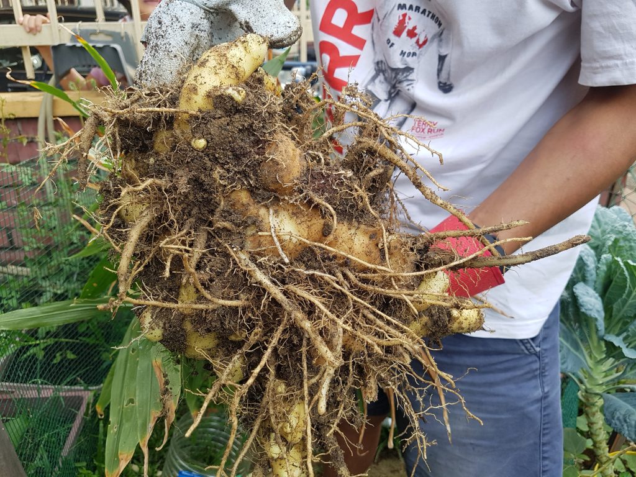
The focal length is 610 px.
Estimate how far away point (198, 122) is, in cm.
63.5
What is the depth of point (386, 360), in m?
0.68
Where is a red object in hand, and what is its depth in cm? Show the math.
Location: (465, 249)
Edges: (445, 219), (482, 291)
Apparent span = √((482 - 445)² + (291 - 219)²) = 81 px
Physical span ≈ 9.5 cm
Distance = focal length × physical span / apparent span = 610 × 9.5 / 81 = 71.5 cm
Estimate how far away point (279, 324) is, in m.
0.64
